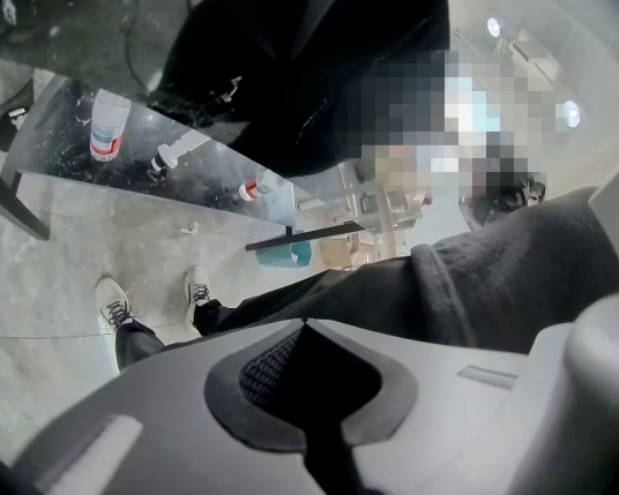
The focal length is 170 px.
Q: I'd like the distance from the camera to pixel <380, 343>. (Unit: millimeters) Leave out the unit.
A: 73
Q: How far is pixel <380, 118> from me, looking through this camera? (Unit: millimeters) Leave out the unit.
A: 89
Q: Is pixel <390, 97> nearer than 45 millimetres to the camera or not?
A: Nope
